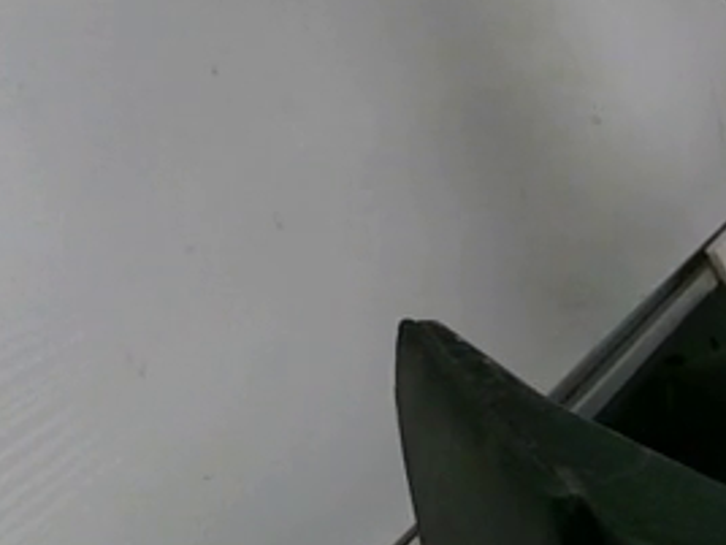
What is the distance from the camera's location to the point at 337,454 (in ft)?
1.199

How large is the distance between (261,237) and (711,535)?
0.303m

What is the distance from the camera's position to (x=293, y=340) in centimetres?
36.9

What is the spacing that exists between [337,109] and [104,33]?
0.345 ft

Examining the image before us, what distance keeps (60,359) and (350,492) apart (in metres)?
0.114

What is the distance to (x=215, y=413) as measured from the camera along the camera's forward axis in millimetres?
335

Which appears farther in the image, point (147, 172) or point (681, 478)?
point (147, 172)

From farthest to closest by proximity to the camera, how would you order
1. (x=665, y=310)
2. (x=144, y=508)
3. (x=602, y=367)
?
(x=665, y=310) > (x=602, y=367) > (x=144, y=508)

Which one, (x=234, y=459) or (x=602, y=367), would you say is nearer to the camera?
(x=234, y=459)

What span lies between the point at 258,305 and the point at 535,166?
7.54 inches

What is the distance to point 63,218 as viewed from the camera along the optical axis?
31.9 centimetres

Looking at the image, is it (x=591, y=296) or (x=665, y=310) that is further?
(x=665, y=310)

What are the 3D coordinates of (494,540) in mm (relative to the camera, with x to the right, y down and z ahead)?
(12, 24, 100)

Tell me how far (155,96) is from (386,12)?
0.469 ft

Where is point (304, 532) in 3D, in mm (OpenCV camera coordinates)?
(-20, 83, 346)

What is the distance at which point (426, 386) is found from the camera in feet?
0.421

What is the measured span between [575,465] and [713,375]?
39.5 centimetres

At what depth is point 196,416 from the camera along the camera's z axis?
33.0cm

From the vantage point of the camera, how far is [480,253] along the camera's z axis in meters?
0.455

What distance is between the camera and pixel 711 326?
0.553 meters

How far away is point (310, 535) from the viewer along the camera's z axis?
1.138 ft

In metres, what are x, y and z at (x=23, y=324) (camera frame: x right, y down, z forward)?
(-0.099, 0.015, 0.298)

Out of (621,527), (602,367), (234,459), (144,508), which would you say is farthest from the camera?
(602,367)
